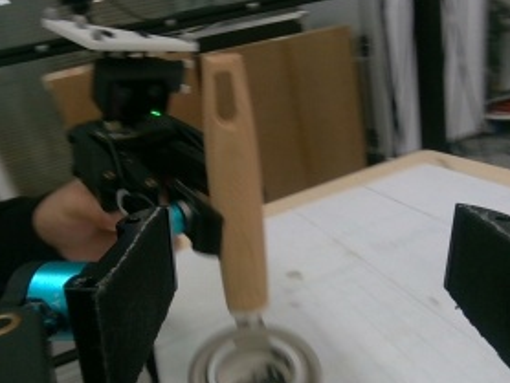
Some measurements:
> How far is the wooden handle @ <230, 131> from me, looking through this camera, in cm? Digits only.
16.3
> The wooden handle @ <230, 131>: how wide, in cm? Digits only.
2.2
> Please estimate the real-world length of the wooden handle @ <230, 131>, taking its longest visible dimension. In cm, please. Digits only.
11.6
